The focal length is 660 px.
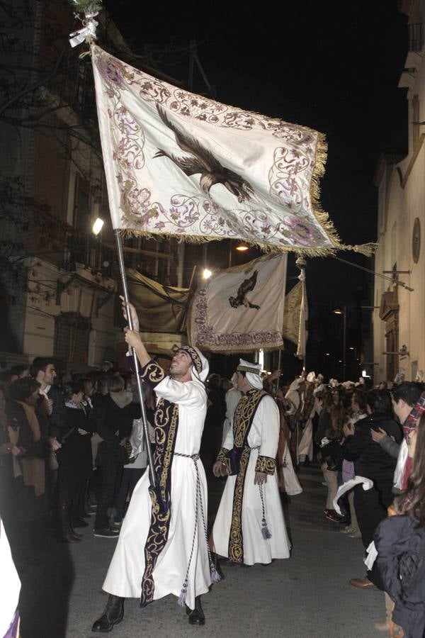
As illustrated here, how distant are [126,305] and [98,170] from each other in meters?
16.0

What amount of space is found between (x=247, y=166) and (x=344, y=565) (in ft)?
15.0

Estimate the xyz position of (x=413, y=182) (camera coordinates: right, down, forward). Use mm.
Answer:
(6989, -4746, 23125)

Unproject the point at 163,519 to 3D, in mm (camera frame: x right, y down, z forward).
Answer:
(-385, 1573, 5203)

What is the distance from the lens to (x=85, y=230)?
62.6ft

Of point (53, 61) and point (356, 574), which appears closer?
point (356, 574)

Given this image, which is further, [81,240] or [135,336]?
[81,240]

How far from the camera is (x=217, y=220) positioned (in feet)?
18.3

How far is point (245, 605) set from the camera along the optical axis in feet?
19.3

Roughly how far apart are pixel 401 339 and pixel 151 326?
1266 centimetres

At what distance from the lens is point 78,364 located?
60.8 feet

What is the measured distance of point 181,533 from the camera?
5.34 meters

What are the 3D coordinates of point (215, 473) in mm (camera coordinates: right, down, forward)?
(35, 1702, 7340)

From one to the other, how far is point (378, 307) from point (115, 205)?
2979cm

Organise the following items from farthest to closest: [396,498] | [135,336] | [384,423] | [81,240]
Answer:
[81,240]
[384,423]
[135,336]
[396,498]

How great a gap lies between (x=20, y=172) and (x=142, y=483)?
1203cm

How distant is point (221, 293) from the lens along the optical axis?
426 inches

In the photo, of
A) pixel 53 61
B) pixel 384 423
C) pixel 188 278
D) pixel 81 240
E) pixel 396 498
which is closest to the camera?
pixel 396 498

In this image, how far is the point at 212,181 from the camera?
220 inches

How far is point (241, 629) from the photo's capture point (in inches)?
208

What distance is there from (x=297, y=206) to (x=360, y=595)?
146 inches

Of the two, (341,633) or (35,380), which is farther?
(35,380)

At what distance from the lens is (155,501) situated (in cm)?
522
